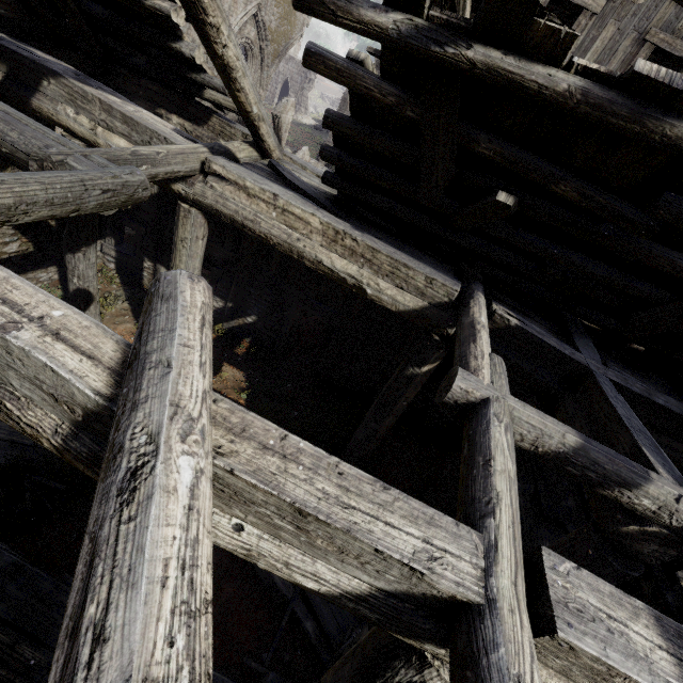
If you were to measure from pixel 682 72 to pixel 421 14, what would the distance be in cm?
809

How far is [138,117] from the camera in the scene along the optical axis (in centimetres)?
534

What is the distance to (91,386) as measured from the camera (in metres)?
1.86

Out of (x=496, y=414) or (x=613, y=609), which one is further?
(x=496, y=414)

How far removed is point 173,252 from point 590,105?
6234 millimetres

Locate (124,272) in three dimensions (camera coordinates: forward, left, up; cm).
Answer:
(1072, 682, 216)

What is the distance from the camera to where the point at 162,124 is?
5570 millimetres

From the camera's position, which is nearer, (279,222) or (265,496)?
(265,496)

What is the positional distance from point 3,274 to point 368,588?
2951mm

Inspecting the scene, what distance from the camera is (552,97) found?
2.74 metres

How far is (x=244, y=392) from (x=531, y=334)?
6.68 m

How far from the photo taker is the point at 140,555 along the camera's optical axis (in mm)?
1082

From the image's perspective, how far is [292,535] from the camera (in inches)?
76.9

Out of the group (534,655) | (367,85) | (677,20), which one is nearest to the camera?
(534,655)

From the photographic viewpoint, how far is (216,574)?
5.38 metres

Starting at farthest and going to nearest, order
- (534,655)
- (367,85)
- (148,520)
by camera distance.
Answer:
1. (367,85)
2. (534,655)
3. (148,520)

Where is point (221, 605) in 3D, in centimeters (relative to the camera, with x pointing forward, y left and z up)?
(515, 181, -398)

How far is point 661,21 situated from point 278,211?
872 centimetres

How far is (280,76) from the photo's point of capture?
44625mm

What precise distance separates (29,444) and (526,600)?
7.35 metres

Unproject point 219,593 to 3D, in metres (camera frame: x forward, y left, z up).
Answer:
(5.20, 1.86, -3.85)

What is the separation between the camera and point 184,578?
1088mm
